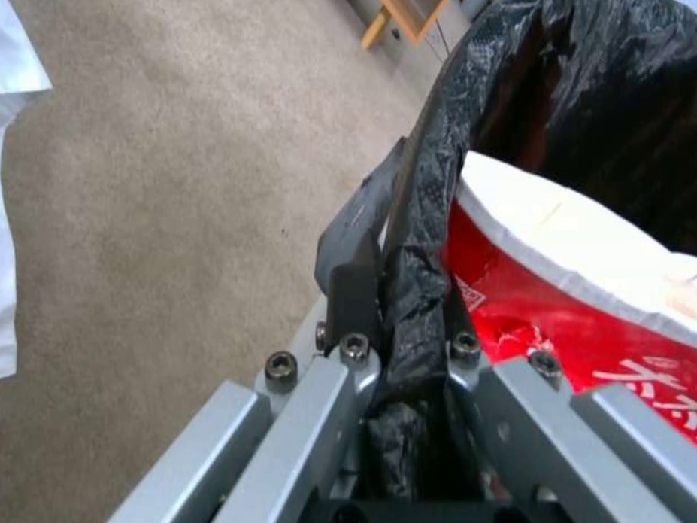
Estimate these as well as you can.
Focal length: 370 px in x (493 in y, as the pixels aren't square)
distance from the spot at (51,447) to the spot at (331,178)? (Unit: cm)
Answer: 64.9cm.
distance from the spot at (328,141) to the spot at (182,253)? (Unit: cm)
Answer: 49.4cm.
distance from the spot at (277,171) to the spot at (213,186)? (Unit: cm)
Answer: 16.0cm.
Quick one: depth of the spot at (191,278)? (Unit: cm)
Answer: 55.0cm.
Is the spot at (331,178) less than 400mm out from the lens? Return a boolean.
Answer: False
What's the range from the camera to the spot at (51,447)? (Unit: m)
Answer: 0.377m.
